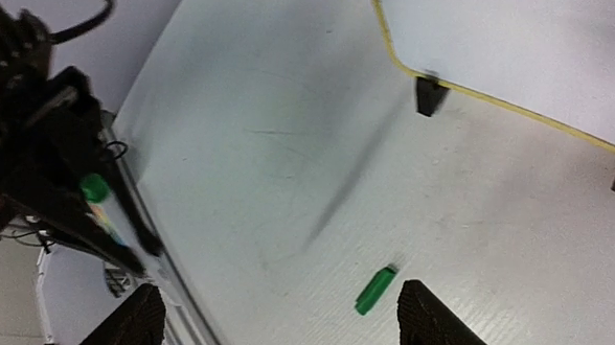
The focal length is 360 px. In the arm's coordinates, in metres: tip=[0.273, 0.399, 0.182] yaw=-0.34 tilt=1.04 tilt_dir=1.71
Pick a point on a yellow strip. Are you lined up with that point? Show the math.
Yellow strip: at (394, 56)
Going straight down, the gripper lands at: (443, 269)
Offset right in the image ≈ -0.005 m
Offset up in the image ≈ 0.157 m
Image right, in the arm's axes = (cos(yaw), sin(yaw)) = (cos(-0.34), sin(-0.34)) = (0.943, -0.333)
Image up, in the arm's axes = (-sin(yaw), cos(yaw)) = (0.333, 0.943)
Move = offset right · image right + offset up · image up = -0.005 · (0.943, -0.333) + 0.157 · (0.333, 0.943) = (0.048, 0.150) m
Target = tip + move = (0.273, 0.399) + (0.048, 0.150) = (0.321, 0.549) m
Distance to move = √(0.048² + 0.150²) = 0.157 m
Lined up (within 0.02 m)? 0.157 ≥ 0.02, so no
